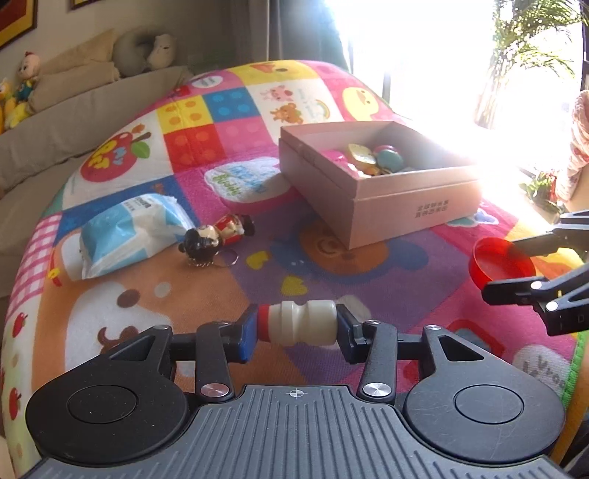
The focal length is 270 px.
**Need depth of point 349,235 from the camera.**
about 23.5 centimetres

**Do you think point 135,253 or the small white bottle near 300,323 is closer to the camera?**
the small white bottle near 300,323

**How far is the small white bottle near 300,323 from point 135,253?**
about 17.9 centimetres

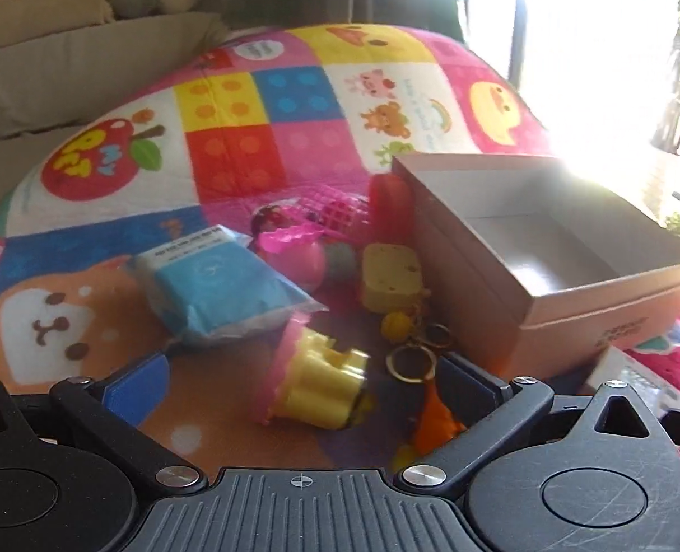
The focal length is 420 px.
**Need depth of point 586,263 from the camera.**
about 33.6 centimetres

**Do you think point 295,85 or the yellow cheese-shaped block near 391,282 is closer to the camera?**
the yellow cheese-shaped block near 391,282

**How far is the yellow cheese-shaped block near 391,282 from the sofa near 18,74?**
about 118.4 centimetres

